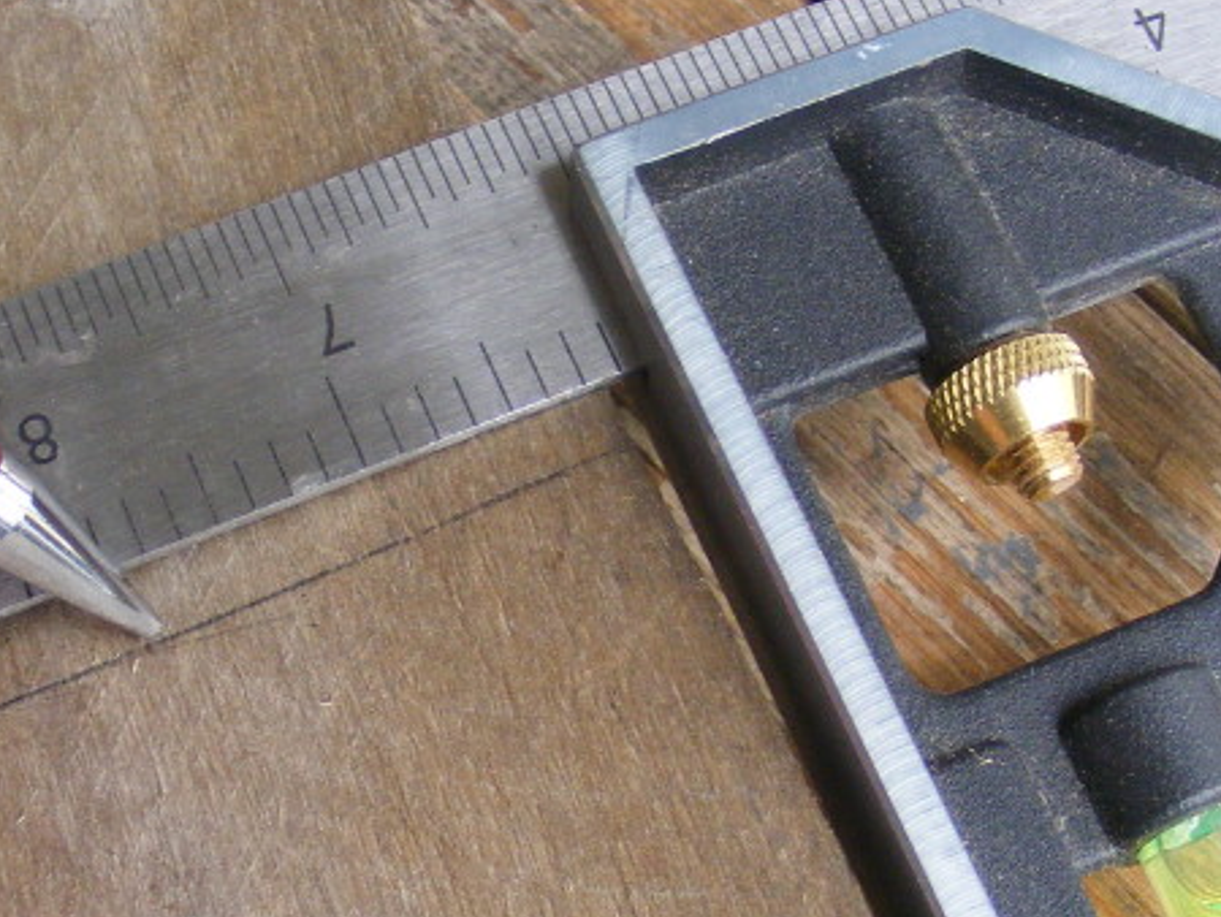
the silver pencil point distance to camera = 18 cm.
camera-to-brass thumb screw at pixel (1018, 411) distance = 18 cm.
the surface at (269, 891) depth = 18 cm.
